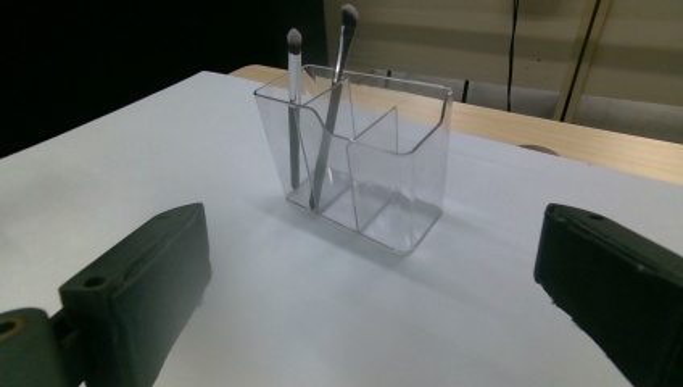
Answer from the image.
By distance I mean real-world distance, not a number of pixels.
> Measure the straight-line distance from the spot at pixel <646, 121> to the spot at pixel <397, 186>. Tell me briefly.
137.0 centimeters or so.
> How far from the camera would you say the spot at pixel <397, 186> is? Tell me briefly.
About 20.9 centimeters.
> Camera distance of the spot at pixel <646, 121>? Answer in a sentence.
I'd estimate 114.4 centimeters.
> I want the one farther from the camera, the spot at pixel <103, 247> or the spot at pixel <427, 24>. Answer in a sentence.
I'd go with the spot at pixel <427, 24>.
> Not the pixel distance, the real one: how far is the spot at pixel <126, 92> from the spot at pixel <630, 20>? Tell me briefly.
Straight line: 140.8 centimeters.
> How far away from the viewer does the spot at pixel <126, 92> sit? Tell me briefly.
Estimated at 81.8 centimeters.
> How far into the scene is the spot at pixel <630, 20>, counting from the camera? Answer in a sentence.
The spot at pixel <630, 20> sits about 103.2 centimeters away.
